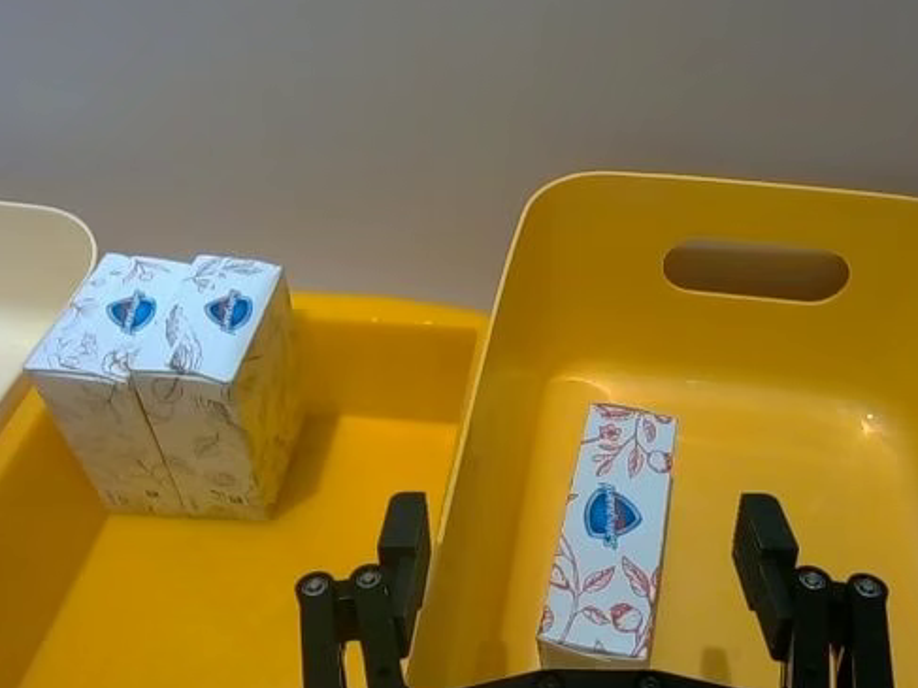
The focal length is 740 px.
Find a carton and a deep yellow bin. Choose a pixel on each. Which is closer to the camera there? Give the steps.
Carton: at (76, 368), depth ≈ 24.8 cm
Deep yellow bin: at (905, 374), depth ≈ 34.6 cm
Compare the depths: 24.8 < 34.6
Closer to the camera: carton
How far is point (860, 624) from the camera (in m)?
0.139
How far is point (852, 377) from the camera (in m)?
0.361
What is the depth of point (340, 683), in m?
0.130
